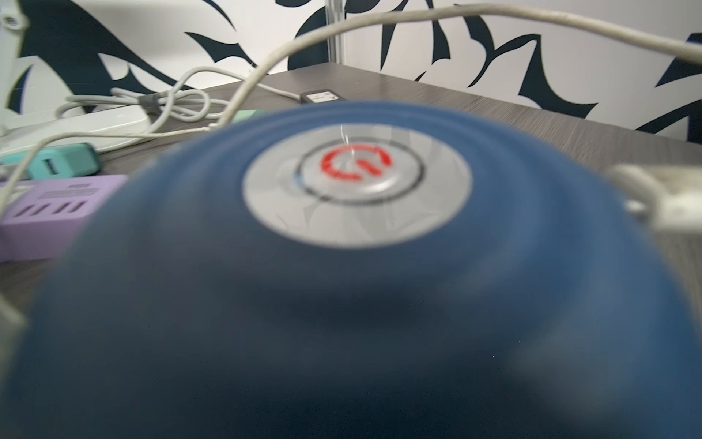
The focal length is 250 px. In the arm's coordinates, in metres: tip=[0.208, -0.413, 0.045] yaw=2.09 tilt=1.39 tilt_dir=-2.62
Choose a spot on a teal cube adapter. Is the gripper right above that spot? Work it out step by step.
Teal cube adapter: at (69, 160)
Where the gripper would land: (355, 382)
Gap right in the picture ≈ -0.260 m
Gap up in the picture ≈ 0.156 m
Picture right, in the arm's axes = (cos(yaw), sin(yaw)) = (cos(2.09), sin(2.09)) = (-0.496, 0.868)
Picture up, in the arm's axes = (-sin(yaw), cos(yaw)) = (-0.868, -0.496)
Move = gap right × picture right + gap up × picture up = -0.260 × (-0.496, 0.868) + 0.156 × (-0.868, -0.496) = (-0.006, -0.303) m
New position = tip + move = (0.208, -0.413) + (-0.006, -0.303) = (0.202, -0.716) m
Distance to move = √((-0.006)² + (-0.303)²) = 0.303 m
Lined up (within 0.02 m)? 0.303 ≥ 0.02, so no
